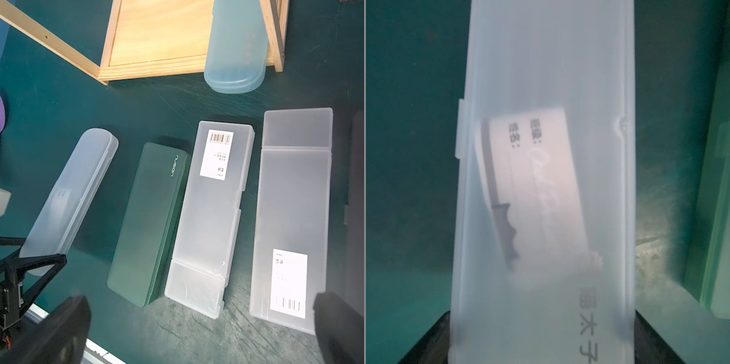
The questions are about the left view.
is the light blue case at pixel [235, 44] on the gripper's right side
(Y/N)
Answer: Y
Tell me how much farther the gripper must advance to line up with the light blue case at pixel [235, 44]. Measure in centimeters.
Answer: 27.0
